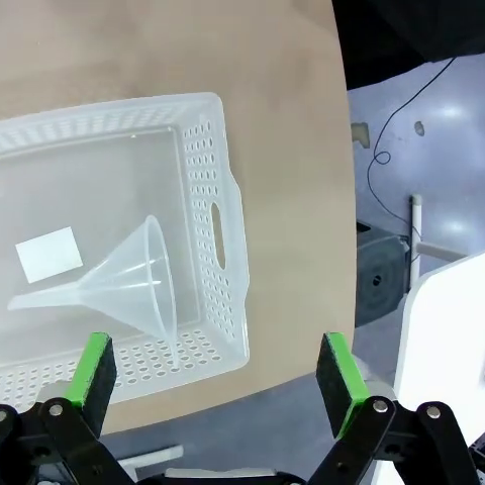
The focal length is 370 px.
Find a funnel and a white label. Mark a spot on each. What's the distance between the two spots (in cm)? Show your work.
Funnel: pixel (127, 287), depth ≈ 32.4 cm
White label: pixel (50, 255), depth ≈ 29.5 cm
Offset across the image ≈ 6.9 cm
Depth offset = 32.4 − 29.5 = 2.9 cm
Distance = √(offset across the image² + depth offset²) = √(6.9² + 2.9²) = 7.5 cm
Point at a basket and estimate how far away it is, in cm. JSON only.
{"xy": [92, 169], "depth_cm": 29.5}
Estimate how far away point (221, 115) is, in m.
0.25
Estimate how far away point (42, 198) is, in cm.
28.5
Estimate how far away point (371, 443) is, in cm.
8.1
